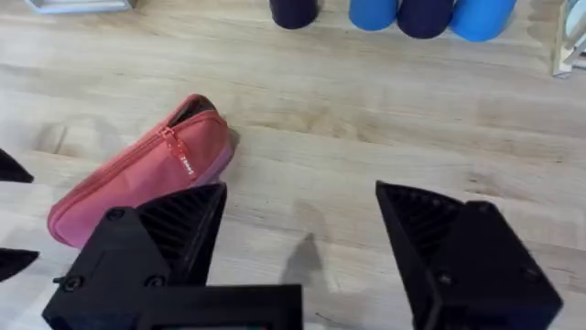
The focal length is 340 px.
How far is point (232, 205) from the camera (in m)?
0.430
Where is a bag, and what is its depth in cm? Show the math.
Location: (137, 179)
Edge pixels: (67, 245), (224, 120)
Size in the image = √((224 - 67)² + (245 - 120)²) = 201 px
Real size ≈ 22.5 cm
Distance from the camera = focal length × real size / size in the image = 340 × 22.5 / 201 = 38.1 cm
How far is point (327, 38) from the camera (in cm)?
51.0
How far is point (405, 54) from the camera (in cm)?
48.5
